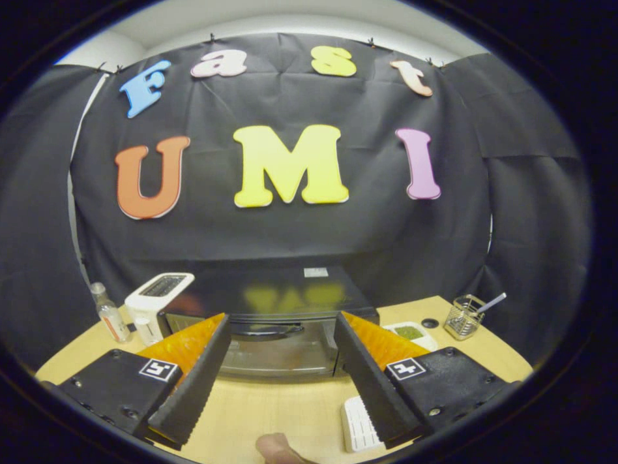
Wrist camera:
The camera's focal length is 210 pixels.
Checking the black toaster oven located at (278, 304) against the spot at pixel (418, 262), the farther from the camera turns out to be the spot at pixel (418, 262).
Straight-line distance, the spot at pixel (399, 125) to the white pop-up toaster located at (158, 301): 96.6 cm.
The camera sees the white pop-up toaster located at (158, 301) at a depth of 32.1 cm.
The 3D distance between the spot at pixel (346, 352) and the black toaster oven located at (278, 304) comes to 20.4 cm.
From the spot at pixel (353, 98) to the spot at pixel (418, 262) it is 74.4 cm.
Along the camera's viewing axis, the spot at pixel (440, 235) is 70.5 cm out.
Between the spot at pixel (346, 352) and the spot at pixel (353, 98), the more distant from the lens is the spot at pixel (353, 98).
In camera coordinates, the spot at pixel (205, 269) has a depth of 58.2 cm.
